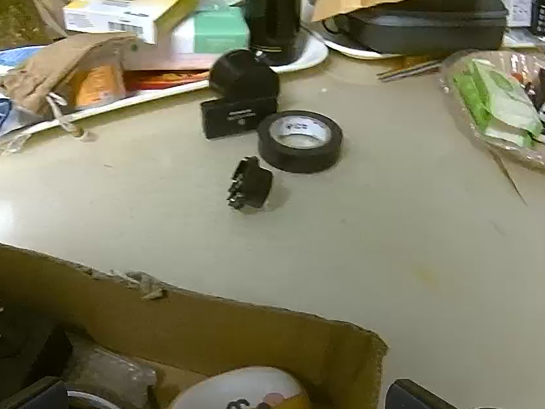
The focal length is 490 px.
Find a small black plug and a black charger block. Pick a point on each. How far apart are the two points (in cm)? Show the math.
Small black plug: pixel (250, 191), depth: about 34.5 cm
Black charger block: pixel (20, 341), depth: about 23.9 cm
Difference across the image: about 15.6 cm
Depth difference = 34.5 - 23.9 = 10.6 cm
Total distance = sqrt(difference across the image^2 + depth difference^2) = sqrt(15.6^2 + 10.6^2) = 18.9 cm
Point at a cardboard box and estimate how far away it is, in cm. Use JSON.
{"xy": [235, 327], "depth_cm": 22.5}
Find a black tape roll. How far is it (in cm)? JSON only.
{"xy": [299, 139], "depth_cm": 41.5}
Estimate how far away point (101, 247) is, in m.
0.348
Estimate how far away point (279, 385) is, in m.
0.216
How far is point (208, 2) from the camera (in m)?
0.492
